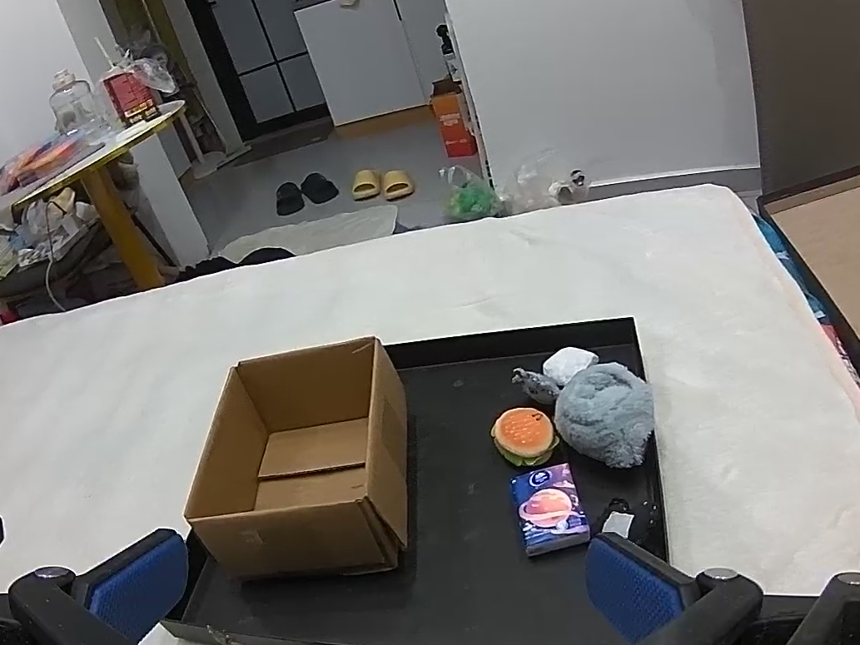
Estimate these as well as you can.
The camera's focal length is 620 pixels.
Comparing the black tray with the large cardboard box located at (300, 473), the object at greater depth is the large cardboard box.
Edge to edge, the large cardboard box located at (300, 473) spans 6in.
